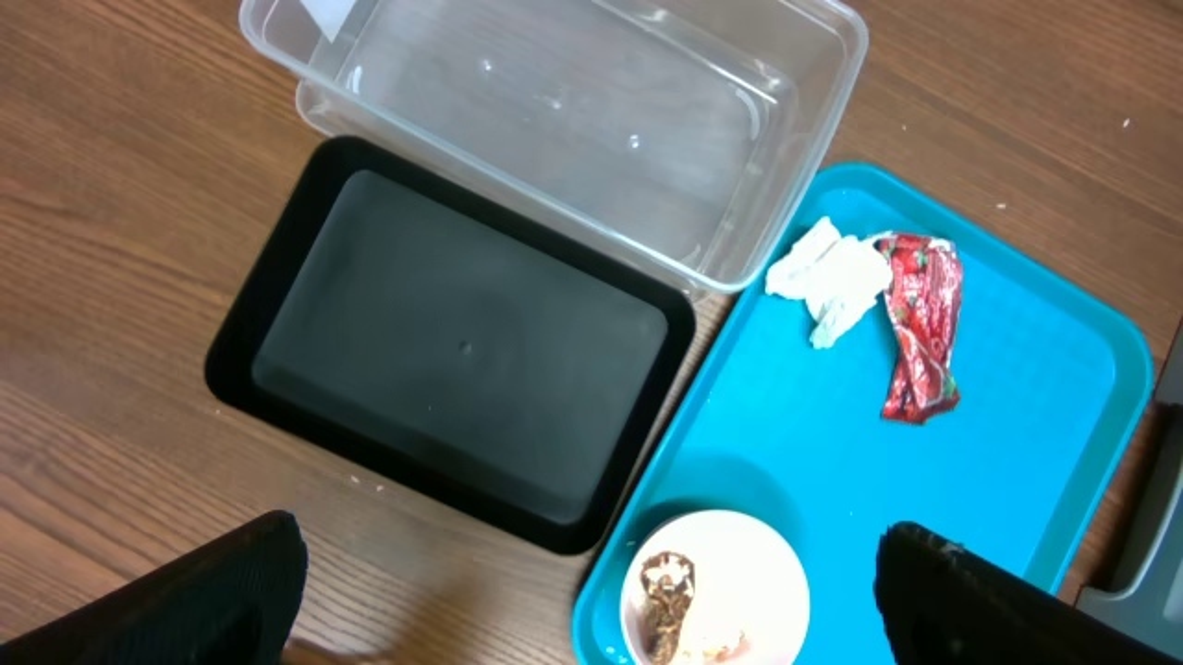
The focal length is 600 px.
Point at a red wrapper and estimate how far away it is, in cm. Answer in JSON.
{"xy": [921, 296], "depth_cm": 42.3}
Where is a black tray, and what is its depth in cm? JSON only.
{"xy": [446, 342], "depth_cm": 41.3}
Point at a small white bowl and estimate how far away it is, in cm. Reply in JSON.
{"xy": [749, 573], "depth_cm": 40.0}
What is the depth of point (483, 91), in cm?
42.6
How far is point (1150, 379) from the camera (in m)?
0.438
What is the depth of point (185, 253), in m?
0.403
